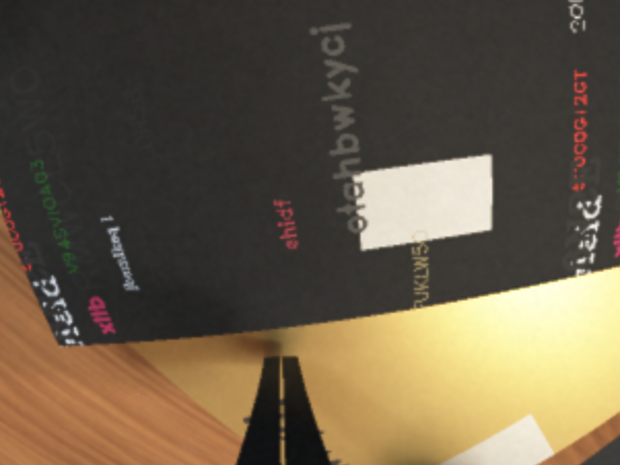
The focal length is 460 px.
The camera's distance to the book at pixel <338, 27> comes out to 0.091 m.
The estimated depth of point <590, 461> from the camera is 1.332 m.
In camera coordinates, point <217, 371> has a depth of 0.151 m.
Of point <11, 420> and point <480, 21>, the one in front from the camera's view is point <480, 21>.
In camera coordinates, point <485, 426> has a depth of 0.170 m.
The picture puts point <468, 332> at a depth of 0.148 m.
